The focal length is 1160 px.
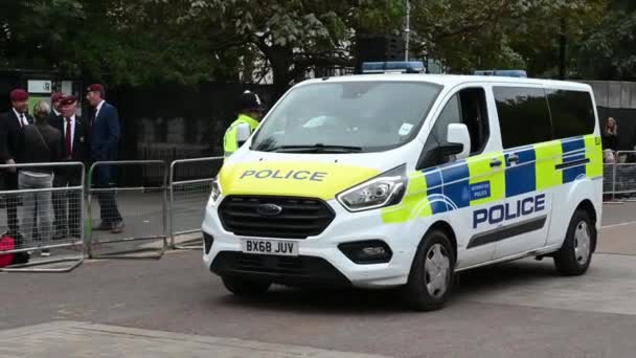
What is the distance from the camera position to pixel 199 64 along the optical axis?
22.7 meters

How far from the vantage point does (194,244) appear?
14.3 metres

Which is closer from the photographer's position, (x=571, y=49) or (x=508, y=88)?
(x=508, y=88)

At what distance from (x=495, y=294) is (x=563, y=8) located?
47.4ft

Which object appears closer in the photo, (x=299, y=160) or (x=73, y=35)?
(x=299, y=160)

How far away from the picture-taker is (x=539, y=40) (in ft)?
83.5

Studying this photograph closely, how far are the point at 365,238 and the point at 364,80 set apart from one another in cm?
195

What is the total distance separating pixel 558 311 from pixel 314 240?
223 cm

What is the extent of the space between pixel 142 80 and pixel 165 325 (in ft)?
45.6

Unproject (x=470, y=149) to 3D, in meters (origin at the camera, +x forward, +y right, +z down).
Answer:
(10.09, 1.33, -0.26)

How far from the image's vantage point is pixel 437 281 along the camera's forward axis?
31.3ft

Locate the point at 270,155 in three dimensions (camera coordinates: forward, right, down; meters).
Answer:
(9.74, -0.40, -0.20)

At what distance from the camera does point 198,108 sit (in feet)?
80.3

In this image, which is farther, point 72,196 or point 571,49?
point 571,49

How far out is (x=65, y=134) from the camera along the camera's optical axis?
49.0 ft

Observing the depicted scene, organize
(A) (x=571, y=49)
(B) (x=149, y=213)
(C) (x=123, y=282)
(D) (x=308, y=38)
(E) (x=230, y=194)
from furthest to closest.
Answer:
(A) (x=571, y=49) > (D) (x=308, y=38) > (B) (x=149, y=213) > (C) (x=123, y=282) > (E) (x=230, y=194)

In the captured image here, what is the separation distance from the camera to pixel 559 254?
11.7 meters

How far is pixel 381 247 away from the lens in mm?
9031

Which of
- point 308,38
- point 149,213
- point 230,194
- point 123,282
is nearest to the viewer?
point 230,194

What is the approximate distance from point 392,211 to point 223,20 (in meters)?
13.3

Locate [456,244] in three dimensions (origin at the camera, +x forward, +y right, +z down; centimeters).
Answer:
(980, 117, 55)

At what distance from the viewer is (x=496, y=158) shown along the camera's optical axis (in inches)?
409

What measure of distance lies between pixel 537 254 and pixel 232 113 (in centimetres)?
1431
